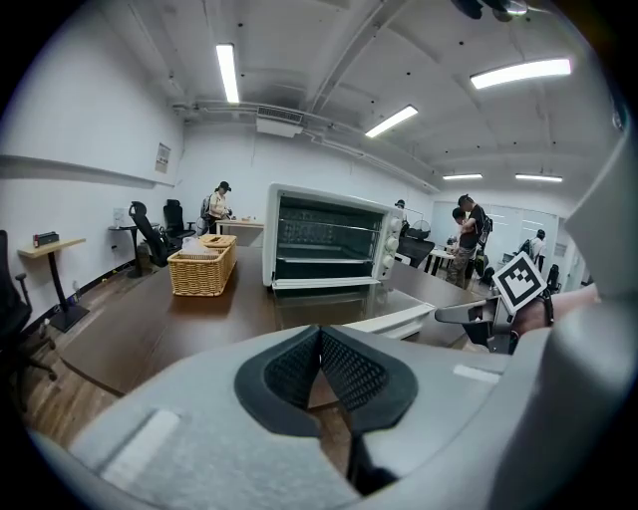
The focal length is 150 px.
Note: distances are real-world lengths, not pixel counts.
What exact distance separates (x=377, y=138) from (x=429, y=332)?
4352 millimetres

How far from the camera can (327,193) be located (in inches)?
13.98

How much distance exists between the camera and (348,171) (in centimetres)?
388.4

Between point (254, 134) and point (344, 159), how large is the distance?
243.2 cm

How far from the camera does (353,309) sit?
0.347m

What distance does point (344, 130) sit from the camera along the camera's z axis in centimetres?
303.2

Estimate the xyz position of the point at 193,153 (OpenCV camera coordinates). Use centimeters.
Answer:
(-298.6, -239.0, 257.5)

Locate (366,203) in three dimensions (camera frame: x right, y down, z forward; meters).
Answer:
(0.132, -0.140, 0.399)

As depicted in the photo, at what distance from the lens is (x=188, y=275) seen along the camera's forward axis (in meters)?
0.277

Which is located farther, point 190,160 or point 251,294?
point 190,160

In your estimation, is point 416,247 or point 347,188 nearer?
point 416,247

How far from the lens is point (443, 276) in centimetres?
333.9

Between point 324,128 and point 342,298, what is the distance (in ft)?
13.015

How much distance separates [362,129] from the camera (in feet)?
10.327

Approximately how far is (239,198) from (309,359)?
392.7 centimetres

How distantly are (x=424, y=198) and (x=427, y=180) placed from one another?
732 mm

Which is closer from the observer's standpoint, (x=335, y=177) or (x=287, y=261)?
(x=287, y=261)

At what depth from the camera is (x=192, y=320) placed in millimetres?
221

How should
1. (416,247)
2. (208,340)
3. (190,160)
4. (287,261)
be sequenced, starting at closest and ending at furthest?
1. (208,340)
2. (287,261)
3. (416,247)
4. (190,160)

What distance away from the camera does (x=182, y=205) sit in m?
2.814

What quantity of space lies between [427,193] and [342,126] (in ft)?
14.524

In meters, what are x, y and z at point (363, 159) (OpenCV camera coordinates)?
(1.305, -2.770, 3.923)

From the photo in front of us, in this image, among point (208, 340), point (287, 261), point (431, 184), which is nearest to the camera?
point (208, 340)
